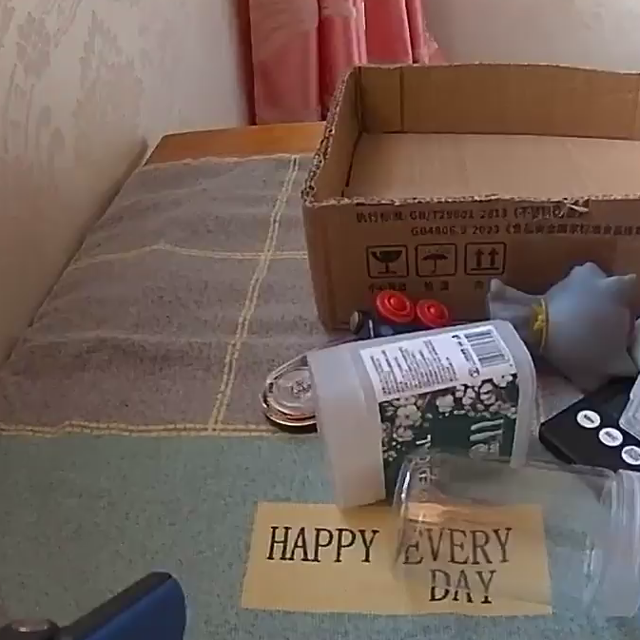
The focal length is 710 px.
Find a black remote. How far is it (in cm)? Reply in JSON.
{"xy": [586, 432], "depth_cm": 30.9}
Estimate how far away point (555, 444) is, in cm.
30.6
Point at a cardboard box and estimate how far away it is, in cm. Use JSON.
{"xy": [449, 179], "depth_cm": 47.2}
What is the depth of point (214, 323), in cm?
38.0
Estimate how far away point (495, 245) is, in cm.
33.6
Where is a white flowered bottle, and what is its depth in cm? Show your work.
Pixel: (449, 389)
Edges: (320, 430), (535, 387)
Span in pixels = √((535 - 320)² + (430 - 387)²) = 219 px
Real span ≈ 8.2 cm
Depth = focal length × real span / span in pixels = 710 × 8.2 / 219 = 26.6 cm
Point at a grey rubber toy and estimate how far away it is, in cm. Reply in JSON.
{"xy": [575, 325], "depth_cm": 32.0}
